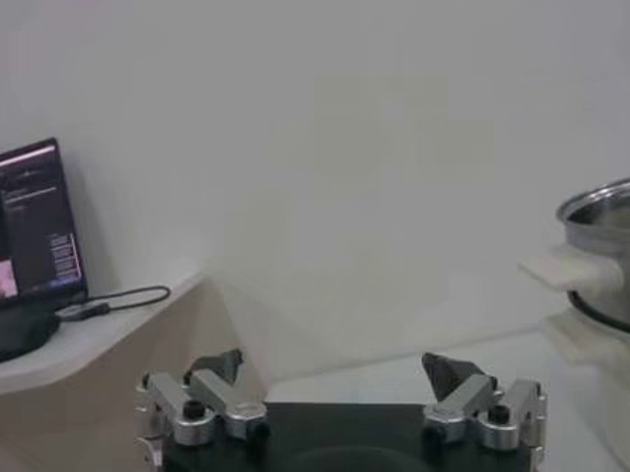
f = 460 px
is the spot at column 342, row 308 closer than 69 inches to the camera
Yes.
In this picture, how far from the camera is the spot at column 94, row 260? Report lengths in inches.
30.3 inches.
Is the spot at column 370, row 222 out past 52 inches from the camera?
No.
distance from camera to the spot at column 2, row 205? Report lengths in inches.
29.6 inches.
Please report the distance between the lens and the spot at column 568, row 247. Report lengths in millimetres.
368 millimetres.
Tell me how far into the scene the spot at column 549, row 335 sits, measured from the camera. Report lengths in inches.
15.2 inches.
